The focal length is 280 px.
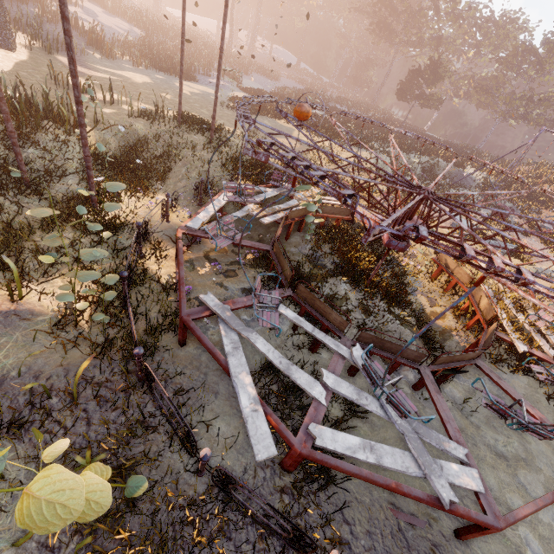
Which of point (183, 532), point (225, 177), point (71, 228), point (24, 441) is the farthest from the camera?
point (225, 177)

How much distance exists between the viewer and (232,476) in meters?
3.66

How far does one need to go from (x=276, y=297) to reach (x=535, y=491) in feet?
21.7

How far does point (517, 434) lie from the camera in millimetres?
6488

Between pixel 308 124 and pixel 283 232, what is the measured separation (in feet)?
56.4

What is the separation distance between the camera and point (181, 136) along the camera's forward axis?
13.5 metres

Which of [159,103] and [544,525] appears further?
[159,103]

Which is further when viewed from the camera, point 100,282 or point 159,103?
point 159,103

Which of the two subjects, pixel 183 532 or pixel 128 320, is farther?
pixel 128 320

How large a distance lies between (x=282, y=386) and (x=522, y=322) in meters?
7.26

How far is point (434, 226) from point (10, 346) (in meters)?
9.60

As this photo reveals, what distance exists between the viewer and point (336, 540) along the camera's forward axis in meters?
3.88

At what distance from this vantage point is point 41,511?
212cm

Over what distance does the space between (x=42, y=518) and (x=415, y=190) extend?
8.08 meters

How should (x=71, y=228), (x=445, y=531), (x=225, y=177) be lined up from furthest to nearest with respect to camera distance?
(x=225, y=177)
(x=71, y=228)
(x=445, y=531)

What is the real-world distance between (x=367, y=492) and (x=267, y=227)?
8.55 m

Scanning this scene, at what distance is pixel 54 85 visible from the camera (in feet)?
47.3

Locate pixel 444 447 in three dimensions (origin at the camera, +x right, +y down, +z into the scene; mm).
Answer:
(2875, 2934, 4754)

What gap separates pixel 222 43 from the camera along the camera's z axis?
11500 millimetres

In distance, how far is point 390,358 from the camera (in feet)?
20.0

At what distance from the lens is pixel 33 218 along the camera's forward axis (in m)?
7.80

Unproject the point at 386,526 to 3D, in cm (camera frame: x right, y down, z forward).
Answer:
(178, 407, 451)

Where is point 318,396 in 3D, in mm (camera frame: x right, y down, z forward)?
(739, 2112, 4879)
